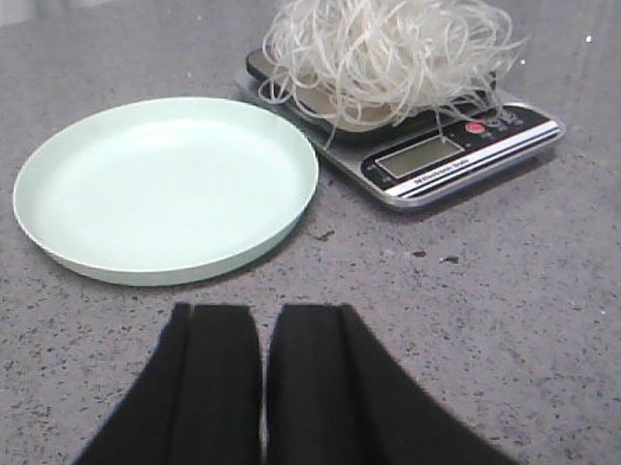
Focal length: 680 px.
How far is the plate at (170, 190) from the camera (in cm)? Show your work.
Real span ≈ 17.8 cm
Edges: (15, 208), (317, 175)
Span in the image = √((317 − 15)² + (208 − 175)²) = 304 px
Depth = focal length × real span ÷ span in the image = 680 × 17.8 ÷ 304 = 39.8 cm
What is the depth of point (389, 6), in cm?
41.0
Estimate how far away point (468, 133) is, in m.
0.439
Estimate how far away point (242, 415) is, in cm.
8.5
